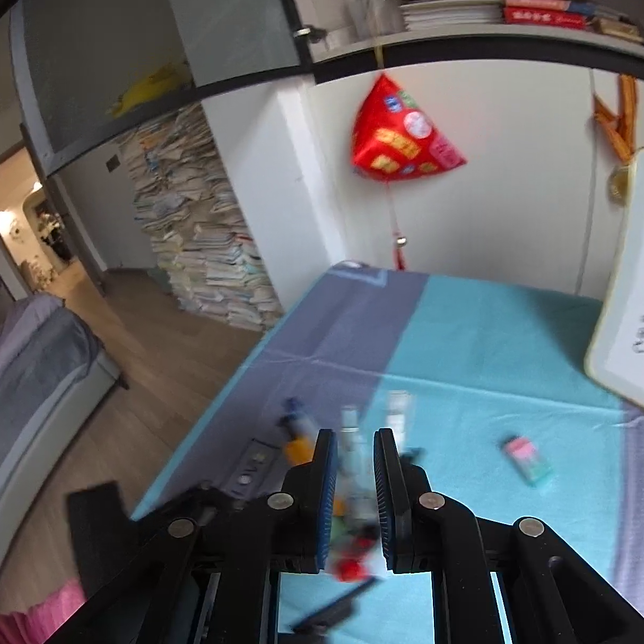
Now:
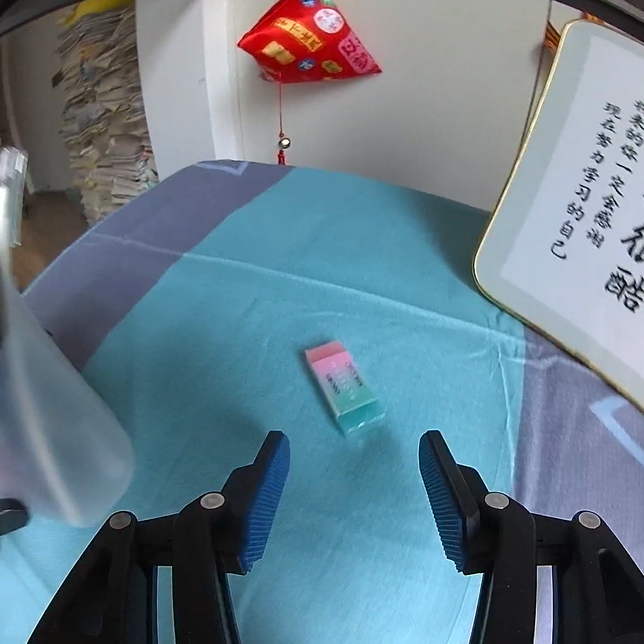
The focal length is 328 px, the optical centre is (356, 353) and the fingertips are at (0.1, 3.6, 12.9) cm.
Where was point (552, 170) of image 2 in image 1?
[633, 292]
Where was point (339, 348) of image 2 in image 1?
[525, 441]
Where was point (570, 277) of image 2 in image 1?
out of view
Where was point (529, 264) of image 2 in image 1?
[621, 359]
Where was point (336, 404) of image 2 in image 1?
[531, 474]
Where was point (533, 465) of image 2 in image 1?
[631, 489]
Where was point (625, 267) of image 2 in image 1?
out of view
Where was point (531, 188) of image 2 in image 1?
[621, 307]
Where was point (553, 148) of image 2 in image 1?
[633, 275]
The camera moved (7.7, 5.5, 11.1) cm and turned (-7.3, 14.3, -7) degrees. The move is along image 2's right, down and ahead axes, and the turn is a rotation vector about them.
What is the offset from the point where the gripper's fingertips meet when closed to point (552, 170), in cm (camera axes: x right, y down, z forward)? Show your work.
Same point in image 1: (633, 292)
Lens distortion: too large to triangulate
Depth by eye ≈ 15.2 cm
Right of the camera ≈ 12.1 cm
Down from the camera ≈ -11.3 cm
Offset = (right, down, depth) - fingertips = (12.1, -11.3, 15.2) - (0.1, 3.6, 12.9) = (12.0, -14.9, 2.3) cm
Between the fingers? no
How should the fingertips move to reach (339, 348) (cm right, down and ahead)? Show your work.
Same point in image 1: (525, 441)
Lens distortion: too large to triangulate
Depth by eye ≈ 16.4 cm
Right of the camera = (x - centre x) * depth / focal length = (339 - 356) * 16.4 / 328 = -0.8 cm
Down from the camera = (y - centre y) * depth / focal length = (348 - 353) * 16.4 / 328 = -0.2 cm
Offset = (right, down, depth) - fingertips = (-0.8, -0.2, 16.4) - (0.1, 3.6, 12.9) = (-0.9, -3.8, 3.5) cm
Between the fingers? no
